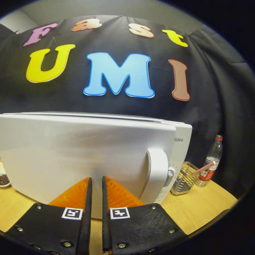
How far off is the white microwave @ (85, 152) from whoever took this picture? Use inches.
about 5.4 in
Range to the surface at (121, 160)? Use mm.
about 144 mm
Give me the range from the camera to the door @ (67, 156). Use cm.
about 13.8 cm
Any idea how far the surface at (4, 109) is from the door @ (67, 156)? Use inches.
about 28.7 in
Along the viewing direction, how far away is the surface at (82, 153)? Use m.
about 0.138 m
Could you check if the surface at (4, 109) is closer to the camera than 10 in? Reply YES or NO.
NO
